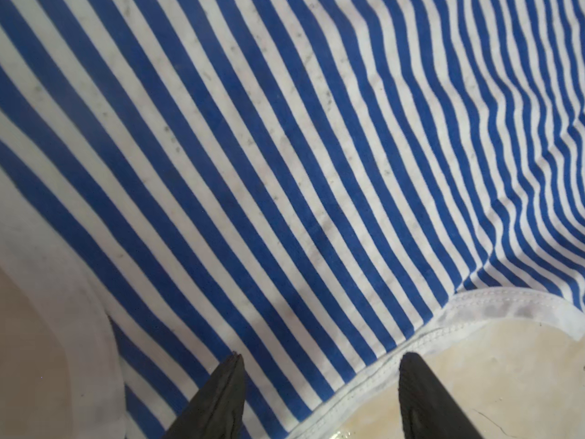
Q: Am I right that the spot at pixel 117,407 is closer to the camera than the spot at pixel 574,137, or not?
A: yes
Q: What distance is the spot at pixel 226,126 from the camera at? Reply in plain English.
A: The camera is 9.6 cm from the spot at pixel 226,126.
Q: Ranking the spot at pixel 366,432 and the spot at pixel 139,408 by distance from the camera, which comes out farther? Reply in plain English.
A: That would be the spot at pixel 366,432.
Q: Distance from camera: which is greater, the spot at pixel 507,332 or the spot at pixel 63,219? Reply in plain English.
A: The farther one is the spot at pixel 507,332.
